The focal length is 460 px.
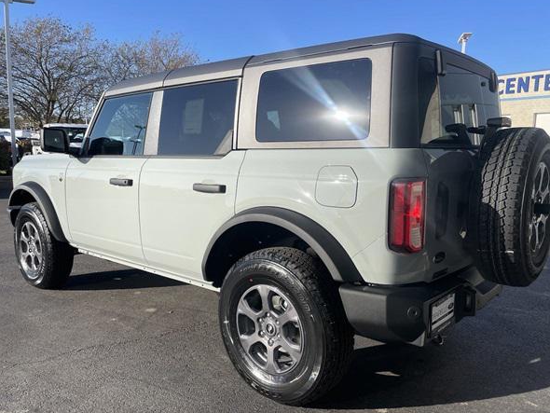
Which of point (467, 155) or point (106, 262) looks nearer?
point (467, 155)

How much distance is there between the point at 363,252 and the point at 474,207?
0.69m

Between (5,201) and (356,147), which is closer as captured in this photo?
(356,147)

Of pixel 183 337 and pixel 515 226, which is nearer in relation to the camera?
pixel 515 226

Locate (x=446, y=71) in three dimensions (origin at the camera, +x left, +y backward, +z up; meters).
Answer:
(-1.01, -2.74, 0.80)

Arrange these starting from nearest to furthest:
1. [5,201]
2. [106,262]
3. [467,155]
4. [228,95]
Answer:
[467,155] < [228,95] < [106,262] < [5,201]

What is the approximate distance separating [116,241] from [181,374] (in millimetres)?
1396

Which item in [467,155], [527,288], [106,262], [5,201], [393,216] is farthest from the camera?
[5,201]

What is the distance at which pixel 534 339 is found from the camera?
11.9ft

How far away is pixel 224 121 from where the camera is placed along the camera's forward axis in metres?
3.26

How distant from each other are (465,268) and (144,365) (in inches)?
88.3

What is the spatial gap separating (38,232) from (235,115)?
110 inches

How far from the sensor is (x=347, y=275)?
250cm

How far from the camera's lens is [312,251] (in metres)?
2.81

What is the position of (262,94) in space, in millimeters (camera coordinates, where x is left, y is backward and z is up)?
(82, -3041, 729)

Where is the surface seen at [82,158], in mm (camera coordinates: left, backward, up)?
(1770, -4308, 445)

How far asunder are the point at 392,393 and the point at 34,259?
12.8 ft

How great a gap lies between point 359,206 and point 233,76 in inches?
55.5

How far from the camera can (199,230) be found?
3.22 m

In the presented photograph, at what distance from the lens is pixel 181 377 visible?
10.0 ft

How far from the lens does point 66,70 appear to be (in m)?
22.2

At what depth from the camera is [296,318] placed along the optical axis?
8.69ft

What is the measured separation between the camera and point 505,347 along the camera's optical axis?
3505 mm
